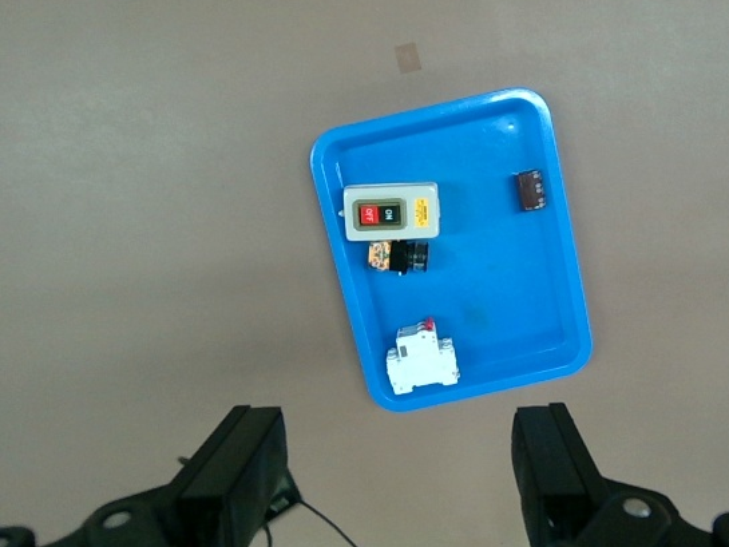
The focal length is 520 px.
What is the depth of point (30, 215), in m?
0.590
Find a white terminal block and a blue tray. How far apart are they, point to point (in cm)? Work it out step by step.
White terminal block: at (420, 359), depth ≈ 58.8 cm
Blue tray: at (500, 285), depth ≈ 61.2 cm
Difference in the image plane ≈ 12.4 cm
Depth difference = 61.2 - 58.8 = 2.4 cm
Straight-line distance = √(difference in the image plane² + depth difference²) = √(12.4² + 2.4²) = 12.6 cm
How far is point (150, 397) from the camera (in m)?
0.628
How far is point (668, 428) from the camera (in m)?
0.647
